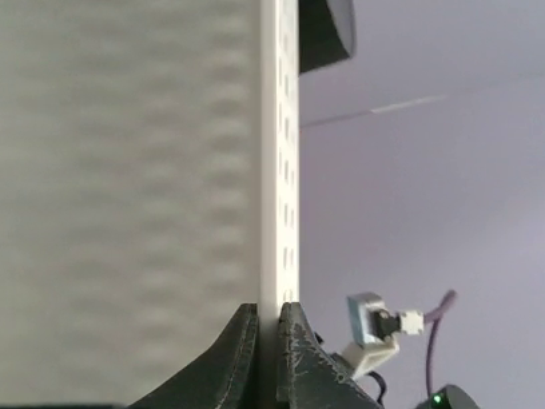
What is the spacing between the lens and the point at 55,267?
0.228 metres

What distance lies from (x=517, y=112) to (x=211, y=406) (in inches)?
37.23

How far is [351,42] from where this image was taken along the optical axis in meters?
0.391

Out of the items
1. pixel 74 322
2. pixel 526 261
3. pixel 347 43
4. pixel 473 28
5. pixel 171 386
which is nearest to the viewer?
pixel 171 386

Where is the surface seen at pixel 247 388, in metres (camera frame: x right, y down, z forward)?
(-0.004, 0.030, 0.085)

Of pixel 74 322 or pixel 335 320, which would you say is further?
pixel 335 320

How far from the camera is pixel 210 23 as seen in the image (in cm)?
22.6

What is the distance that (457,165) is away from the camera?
0.904 metres

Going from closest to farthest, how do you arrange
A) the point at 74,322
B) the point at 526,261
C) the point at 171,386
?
the point at 171,386 → the point at 74,322 → the point at 526,261

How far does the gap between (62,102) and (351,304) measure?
292mm

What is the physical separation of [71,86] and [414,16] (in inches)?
23.69

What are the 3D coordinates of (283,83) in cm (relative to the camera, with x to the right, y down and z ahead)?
(0.4, -3.6, 15.6)

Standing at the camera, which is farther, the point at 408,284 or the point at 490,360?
the point at 408,284

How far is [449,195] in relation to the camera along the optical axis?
2.933 ft

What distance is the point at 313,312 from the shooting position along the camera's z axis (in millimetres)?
916

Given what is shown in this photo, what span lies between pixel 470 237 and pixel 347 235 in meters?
0.212

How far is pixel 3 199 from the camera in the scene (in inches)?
9.33

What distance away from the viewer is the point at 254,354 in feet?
0.345

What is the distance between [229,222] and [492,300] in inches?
28.80

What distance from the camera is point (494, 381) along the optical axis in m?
0.788

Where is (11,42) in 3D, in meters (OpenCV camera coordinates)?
(-0.120, -0.074, 0.246)
